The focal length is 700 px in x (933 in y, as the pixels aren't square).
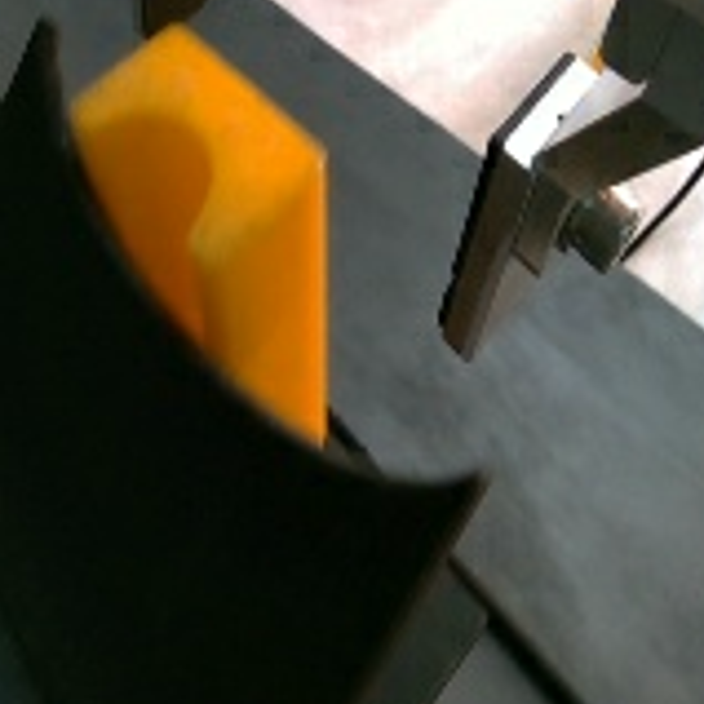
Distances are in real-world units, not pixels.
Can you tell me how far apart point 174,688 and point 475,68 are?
0.525m

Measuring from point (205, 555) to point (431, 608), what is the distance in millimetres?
96

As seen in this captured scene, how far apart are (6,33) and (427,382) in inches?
10.97

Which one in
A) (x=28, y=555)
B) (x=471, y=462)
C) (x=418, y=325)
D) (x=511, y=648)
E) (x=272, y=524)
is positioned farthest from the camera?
(x=418, y=325)

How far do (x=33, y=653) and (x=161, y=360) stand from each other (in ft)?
0.164

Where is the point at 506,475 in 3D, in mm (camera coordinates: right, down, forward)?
(73, 44, 350)

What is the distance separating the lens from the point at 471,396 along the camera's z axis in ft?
1.219

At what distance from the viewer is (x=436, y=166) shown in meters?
0.466

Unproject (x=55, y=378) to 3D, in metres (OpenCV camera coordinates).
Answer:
(-0.058, 0.004, 0.131)

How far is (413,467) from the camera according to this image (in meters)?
0.346

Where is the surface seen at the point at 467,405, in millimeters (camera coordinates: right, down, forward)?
(58, 20, 369)

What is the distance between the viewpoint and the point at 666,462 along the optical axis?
368 mm

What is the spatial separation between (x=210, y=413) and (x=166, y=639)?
29 millimetres

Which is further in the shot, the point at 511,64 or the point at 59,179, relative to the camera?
the point at 511,64

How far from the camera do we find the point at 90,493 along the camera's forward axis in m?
0.126

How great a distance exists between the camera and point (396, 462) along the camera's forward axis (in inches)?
13.60

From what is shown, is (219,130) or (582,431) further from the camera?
(582,431)

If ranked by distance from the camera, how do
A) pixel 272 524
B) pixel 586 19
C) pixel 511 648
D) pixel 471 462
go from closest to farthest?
pixel 272 524 → pixel 511 648 → pixel 471 462 → pixel 586 19

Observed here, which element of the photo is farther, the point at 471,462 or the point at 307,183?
the point at 471,462

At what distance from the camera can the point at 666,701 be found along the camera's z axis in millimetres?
308

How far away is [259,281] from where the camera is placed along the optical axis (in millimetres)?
122

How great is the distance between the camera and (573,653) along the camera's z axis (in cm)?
31.2

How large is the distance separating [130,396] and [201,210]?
29 millimetres
